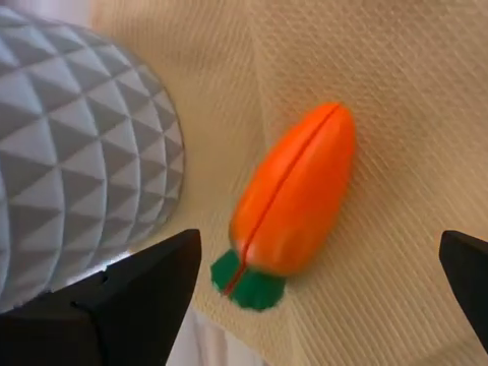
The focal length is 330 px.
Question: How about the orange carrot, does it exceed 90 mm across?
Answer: no

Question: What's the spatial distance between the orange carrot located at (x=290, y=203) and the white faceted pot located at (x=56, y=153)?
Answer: 85 mm or so.

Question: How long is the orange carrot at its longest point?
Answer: It's 103 mm long.

